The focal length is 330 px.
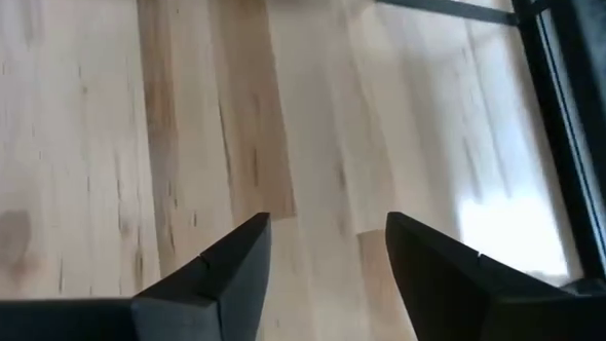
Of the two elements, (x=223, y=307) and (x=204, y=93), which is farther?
(x=204, y=93)

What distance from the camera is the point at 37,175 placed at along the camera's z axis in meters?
0.169

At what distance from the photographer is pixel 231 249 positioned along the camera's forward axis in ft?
0.256

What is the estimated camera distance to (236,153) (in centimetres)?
21.7

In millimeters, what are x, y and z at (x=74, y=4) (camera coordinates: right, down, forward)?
(-133, -96, 191)

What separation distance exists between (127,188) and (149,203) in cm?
1.4

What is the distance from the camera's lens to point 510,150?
1.108 feet

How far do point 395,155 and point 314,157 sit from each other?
0.075 m

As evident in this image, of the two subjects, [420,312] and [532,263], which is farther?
[532,263]

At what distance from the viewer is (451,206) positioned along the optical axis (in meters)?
0.288

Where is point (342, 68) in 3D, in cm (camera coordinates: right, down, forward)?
(3.2, -8.2, 26.7)

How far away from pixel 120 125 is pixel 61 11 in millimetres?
73

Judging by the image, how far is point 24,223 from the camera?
16.3 cm

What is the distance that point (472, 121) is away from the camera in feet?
1.053

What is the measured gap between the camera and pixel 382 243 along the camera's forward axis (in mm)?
251

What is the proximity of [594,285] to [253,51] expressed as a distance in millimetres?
406

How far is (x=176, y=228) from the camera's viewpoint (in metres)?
0.193

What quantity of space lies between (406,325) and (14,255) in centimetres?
24.3

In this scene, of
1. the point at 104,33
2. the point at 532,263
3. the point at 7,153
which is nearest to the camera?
the point at 7,153

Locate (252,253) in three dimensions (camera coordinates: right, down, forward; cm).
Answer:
(-1.2, 1.9, 7.9)

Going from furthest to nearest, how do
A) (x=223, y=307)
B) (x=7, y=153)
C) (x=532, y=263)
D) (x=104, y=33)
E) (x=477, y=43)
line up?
(x=477, y=43), (x=532, y=263), (x=104, y=33), (x=7, y=153), (x=223, y=307)

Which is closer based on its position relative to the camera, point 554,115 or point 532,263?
point 532,263
